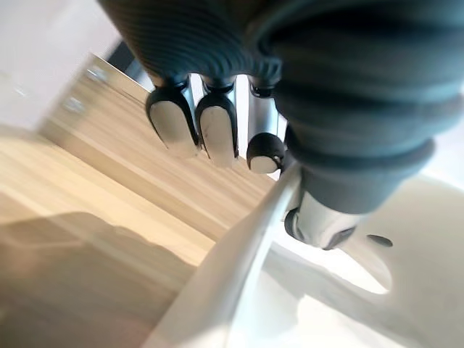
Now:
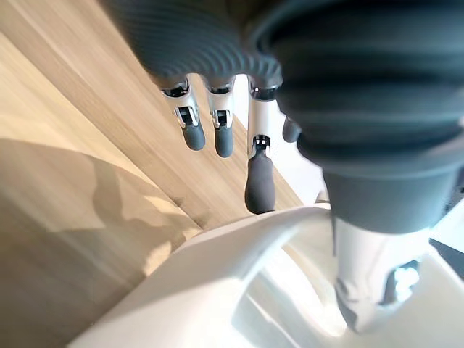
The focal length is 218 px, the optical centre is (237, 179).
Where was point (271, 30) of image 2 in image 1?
on the gripper
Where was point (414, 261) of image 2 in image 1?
on the gripper
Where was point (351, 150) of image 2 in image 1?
on the gripper
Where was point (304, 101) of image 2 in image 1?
on the gripper
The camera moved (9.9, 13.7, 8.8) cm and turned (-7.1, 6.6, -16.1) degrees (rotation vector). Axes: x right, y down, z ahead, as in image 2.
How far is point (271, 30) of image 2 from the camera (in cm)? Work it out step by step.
Same point in image 1: it moves with the camera, so can't triangulate
Depth ≈ 5.1 cm
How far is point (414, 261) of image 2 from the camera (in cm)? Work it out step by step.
Same point in image 1: it moves with the camera, so can't triangulate
Depth ≈ 6.1 cm
